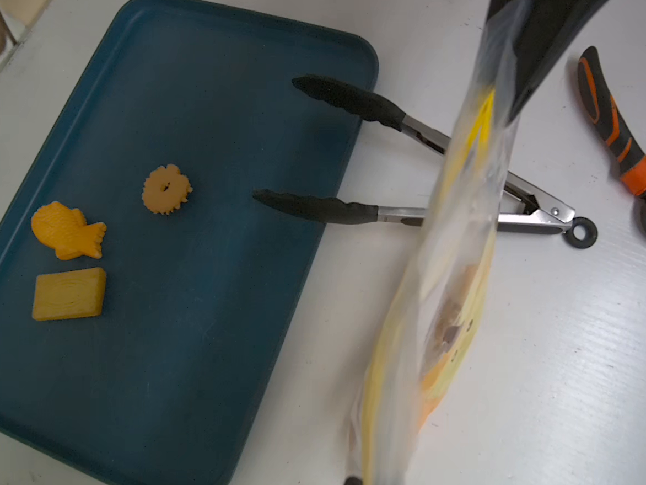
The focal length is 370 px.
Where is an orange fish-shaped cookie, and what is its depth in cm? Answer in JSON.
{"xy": [65, 234], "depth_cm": 30.0}
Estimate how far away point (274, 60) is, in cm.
33.8
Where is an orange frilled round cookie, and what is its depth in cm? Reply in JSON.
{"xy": [168, 187], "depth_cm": 31.0}
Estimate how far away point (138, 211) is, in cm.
31.5
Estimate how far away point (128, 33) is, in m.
0.364
